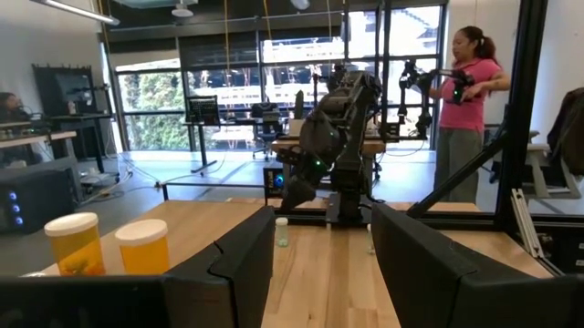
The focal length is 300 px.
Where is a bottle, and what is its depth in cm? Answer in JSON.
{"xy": [283, 222], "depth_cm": 66.3}
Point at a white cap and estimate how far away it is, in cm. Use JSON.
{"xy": [74, 223], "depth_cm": 30.5}
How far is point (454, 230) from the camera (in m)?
0.709
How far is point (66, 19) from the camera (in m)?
3.739
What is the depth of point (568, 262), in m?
0.676
